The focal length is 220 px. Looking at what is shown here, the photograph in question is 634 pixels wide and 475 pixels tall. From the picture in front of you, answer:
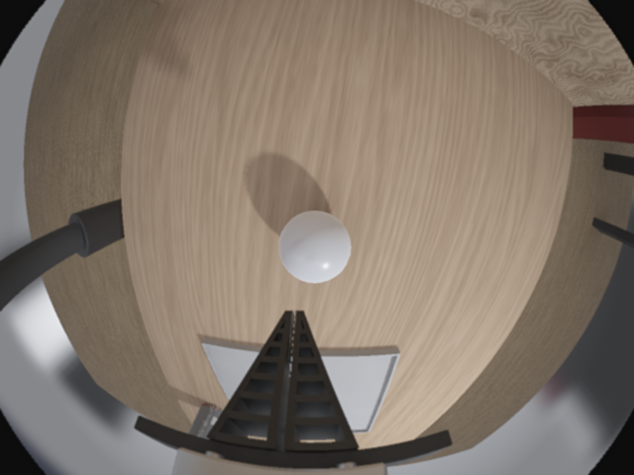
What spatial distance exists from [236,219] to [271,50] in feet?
0.651

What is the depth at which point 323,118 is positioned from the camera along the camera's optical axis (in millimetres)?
206

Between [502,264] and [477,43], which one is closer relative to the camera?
[477,43]

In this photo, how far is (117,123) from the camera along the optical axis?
3.143 ft

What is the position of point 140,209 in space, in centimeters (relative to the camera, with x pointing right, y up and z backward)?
(-25.0, 4.0, -24.6)

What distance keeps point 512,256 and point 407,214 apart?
0.198m

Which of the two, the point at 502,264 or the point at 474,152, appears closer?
the point at 474,152

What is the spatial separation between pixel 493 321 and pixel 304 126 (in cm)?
41.2

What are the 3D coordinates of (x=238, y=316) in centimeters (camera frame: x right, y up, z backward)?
(-11.1, -11.1, -29.0)

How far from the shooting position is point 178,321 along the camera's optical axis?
305 mm

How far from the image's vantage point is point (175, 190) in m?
0.236

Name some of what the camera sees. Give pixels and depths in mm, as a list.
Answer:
- ball [314, 246]: 180 mm
- can [205, 420]: 342 mm

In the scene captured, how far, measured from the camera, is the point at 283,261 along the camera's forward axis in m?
0.198

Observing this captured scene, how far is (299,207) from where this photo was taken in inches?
9.35

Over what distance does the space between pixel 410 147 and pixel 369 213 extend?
0.085 metres

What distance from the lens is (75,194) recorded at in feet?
3.710

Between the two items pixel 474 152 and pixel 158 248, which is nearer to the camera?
pixel 474 152

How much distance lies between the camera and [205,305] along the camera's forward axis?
0.288 metres
